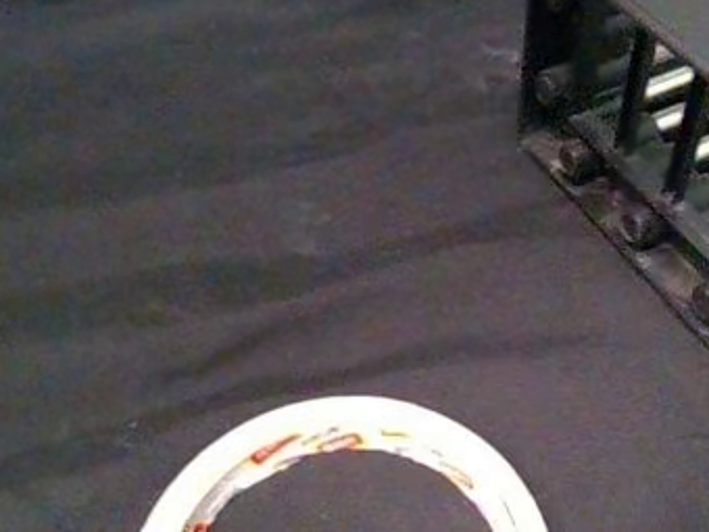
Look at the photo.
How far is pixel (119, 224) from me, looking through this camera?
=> 0.27 m
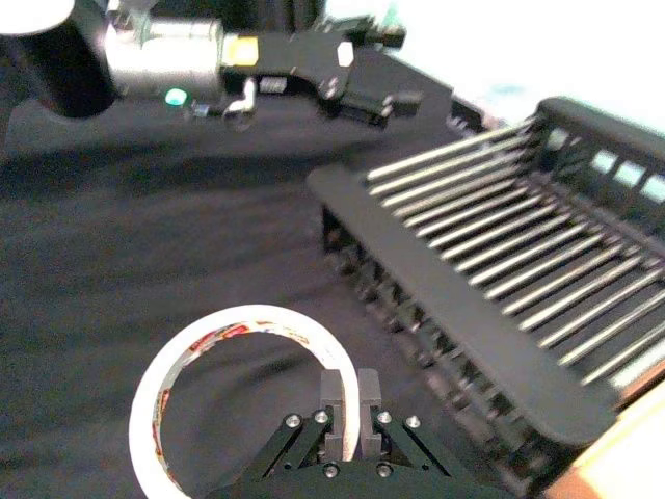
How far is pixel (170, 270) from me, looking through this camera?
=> 0.34 m
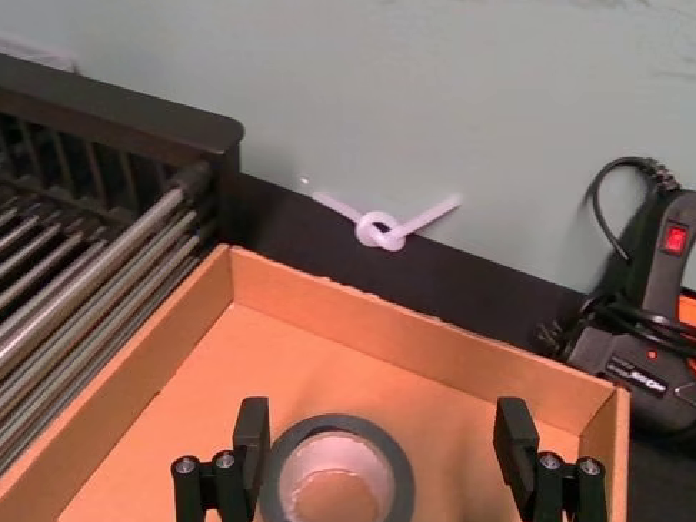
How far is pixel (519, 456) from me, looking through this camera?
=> 0.16 m
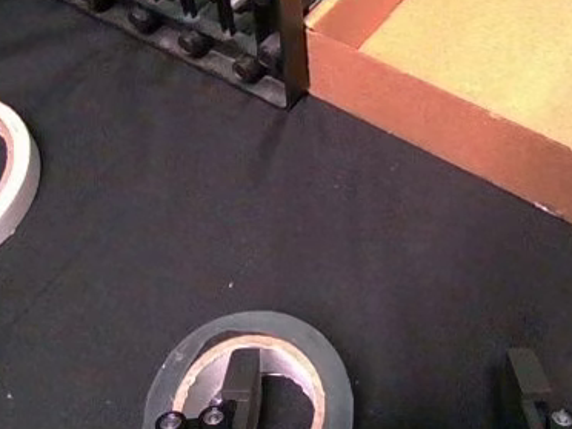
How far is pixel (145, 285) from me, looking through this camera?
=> 0.23 m
